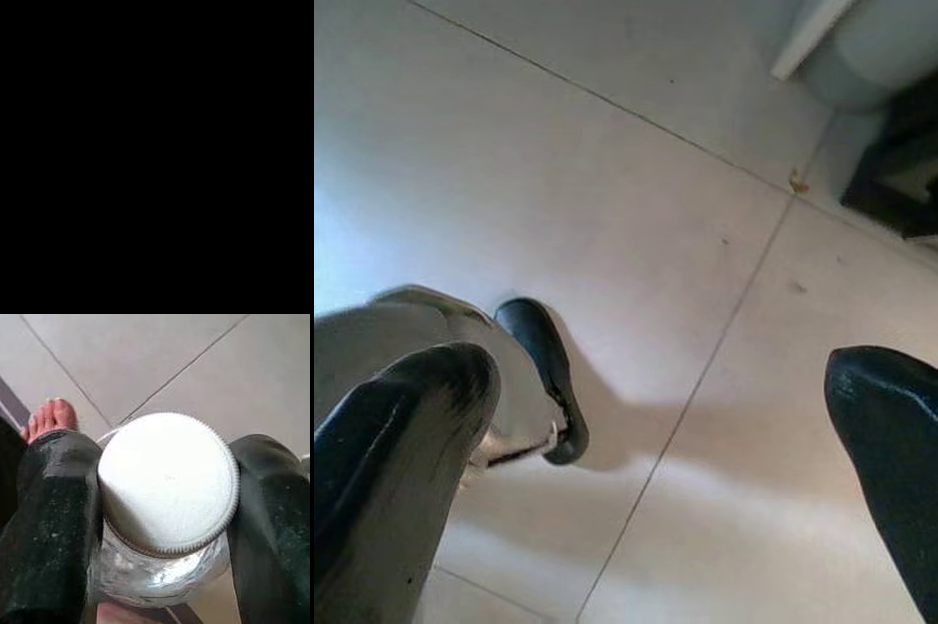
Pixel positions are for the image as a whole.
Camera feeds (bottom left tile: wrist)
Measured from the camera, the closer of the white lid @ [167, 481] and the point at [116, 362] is the white lid @ [167, 481].
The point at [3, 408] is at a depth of 0.686 m.
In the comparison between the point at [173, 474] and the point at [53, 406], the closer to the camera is the point at [173, 474].
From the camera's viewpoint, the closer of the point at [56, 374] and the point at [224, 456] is the point at [224, 456].
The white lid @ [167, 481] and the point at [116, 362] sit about 0.602 m from each other.
